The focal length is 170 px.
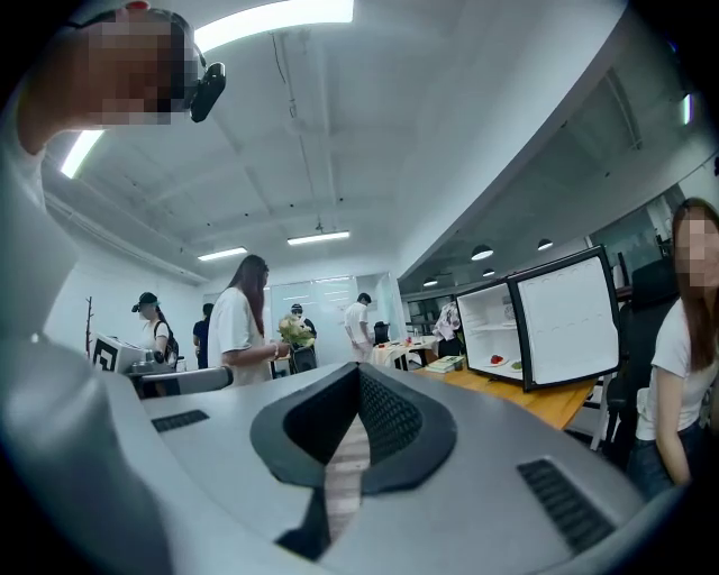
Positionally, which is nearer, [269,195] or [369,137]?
[369,137]

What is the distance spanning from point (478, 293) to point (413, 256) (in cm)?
265.9

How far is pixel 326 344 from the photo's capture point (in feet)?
13.053

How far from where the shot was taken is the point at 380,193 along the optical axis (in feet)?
11.160

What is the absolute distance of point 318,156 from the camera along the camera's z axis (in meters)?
2.384

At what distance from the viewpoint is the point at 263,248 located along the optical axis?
13.769ft

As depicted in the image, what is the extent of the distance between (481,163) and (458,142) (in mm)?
470

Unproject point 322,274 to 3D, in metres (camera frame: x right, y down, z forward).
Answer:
(-0.944, -0.211, 4.212)

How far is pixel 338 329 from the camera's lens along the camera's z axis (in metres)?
4.057

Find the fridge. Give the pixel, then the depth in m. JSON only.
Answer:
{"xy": [493, 326], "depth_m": 0.736}

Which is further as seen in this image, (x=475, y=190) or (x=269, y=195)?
(x=269, y=195)

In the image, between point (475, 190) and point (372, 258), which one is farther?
point (372, 258)

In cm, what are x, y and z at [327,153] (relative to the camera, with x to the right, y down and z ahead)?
(-53.3, -210.7, 233.6)

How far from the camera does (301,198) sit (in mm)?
3192

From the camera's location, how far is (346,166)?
8.735 ft

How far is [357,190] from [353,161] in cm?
71.1

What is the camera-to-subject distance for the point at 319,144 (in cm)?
217.0

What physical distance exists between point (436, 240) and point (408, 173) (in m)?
1.469
